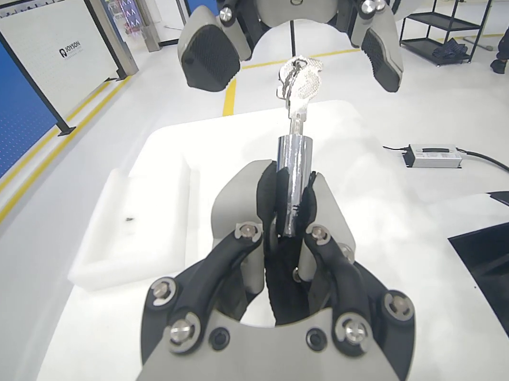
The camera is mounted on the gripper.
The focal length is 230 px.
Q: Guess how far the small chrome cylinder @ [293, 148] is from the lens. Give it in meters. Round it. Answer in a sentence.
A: Along the camera's viewing axis, the small chrome cylinder @ [293, 148] is 0.11 m out.
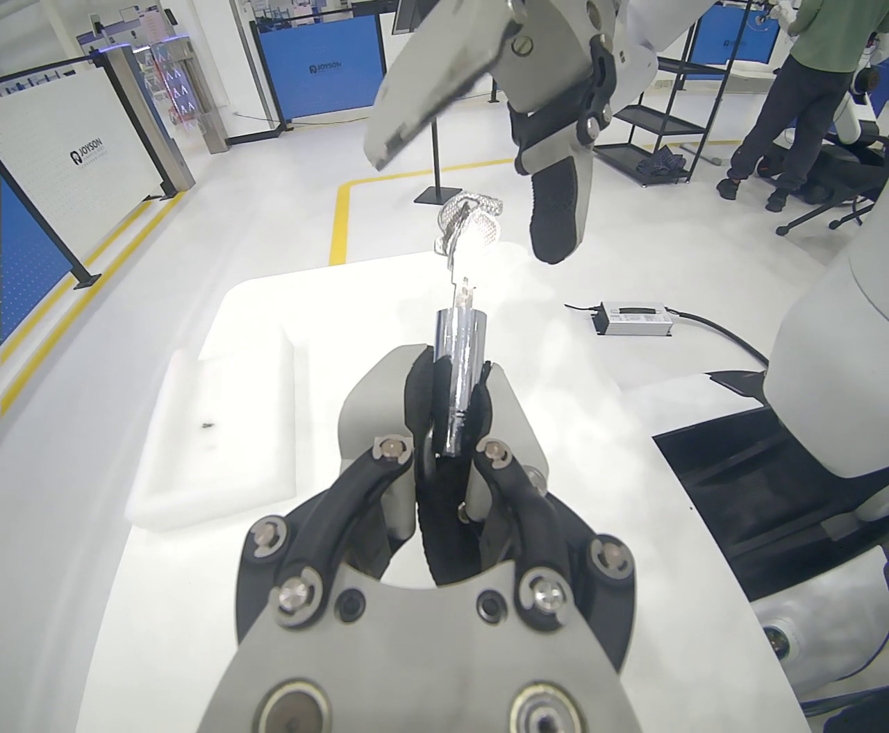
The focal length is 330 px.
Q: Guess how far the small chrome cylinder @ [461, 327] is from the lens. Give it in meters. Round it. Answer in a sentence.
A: Along the camera's viewing axis, the small chrome cylinder @ [461, 327] is 0.12 m out.
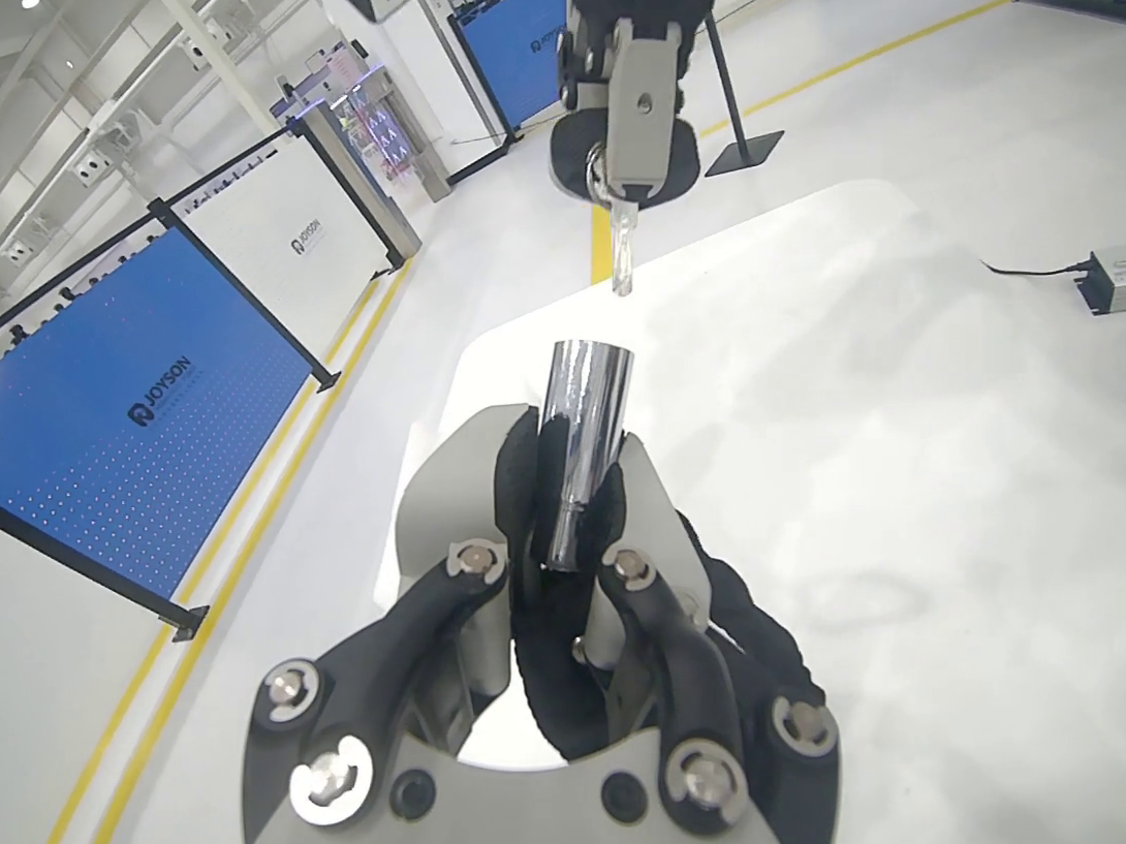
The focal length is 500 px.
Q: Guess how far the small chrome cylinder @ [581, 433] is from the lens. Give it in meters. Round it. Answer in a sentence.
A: Along the camera's viewing axis, the small chrome cylinder @ [581, 433] is 0.11 m out.
